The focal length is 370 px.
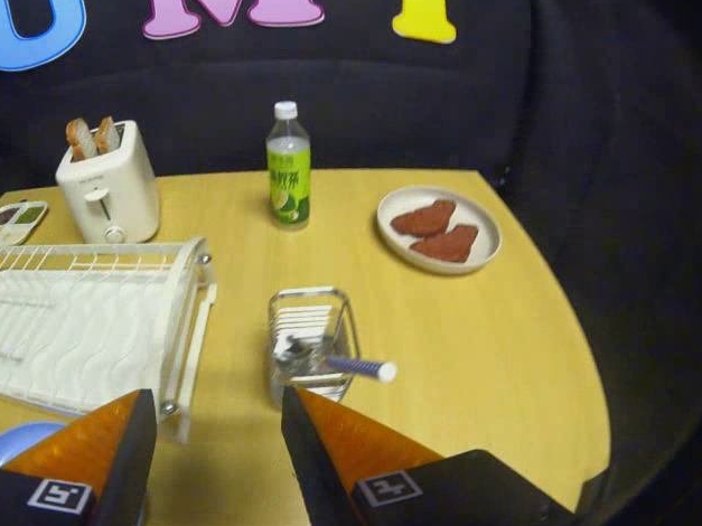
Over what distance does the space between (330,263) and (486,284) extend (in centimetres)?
22.7

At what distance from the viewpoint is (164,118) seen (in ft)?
2.055

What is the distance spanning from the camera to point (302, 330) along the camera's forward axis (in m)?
0.377

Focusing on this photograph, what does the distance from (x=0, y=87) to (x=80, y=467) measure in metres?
0.897

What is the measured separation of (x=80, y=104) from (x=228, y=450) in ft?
2.543

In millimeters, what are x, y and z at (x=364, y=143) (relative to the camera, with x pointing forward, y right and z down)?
(796, 45, -303)

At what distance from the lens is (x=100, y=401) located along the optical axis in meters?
0.283

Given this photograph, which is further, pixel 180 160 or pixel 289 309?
pixel 180 160

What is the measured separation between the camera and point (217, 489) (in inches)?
9.81

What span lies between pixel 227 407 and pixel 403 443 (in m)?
0.269

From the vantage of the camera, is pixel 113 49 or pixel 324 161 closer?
pixel 113 49

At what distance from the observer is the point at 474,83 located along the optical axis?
2.457 feet

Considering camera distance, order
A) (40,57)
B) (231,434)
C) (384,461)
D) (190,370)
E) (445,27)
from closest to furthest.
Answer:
1. (384,461)
2. (231,434)
3. (190,370)
4. (40,57)
5. (445,27)

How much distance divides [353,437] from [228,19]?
0.738m

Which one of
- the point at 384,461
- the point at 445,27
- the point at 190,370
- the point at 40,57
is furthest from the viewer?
the point at 445,27

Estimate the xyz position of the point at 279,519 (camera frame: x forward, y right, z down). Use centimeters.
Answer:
(23.6, -3.3, 25.0)

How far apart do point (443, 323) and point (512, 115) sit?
73.3 cm

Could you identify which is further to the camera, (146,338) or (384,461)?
(146,338)

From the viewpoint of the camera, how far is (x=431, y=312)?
0.451m

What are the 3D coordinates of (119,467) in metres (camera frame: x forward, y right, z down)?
(0.071, -0.056, 0.067)

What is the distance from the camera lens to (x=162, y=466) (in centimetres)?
25.5

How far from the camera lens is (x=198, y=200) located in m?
0.593

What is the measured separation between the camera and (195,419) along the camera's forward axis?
0.302 meters
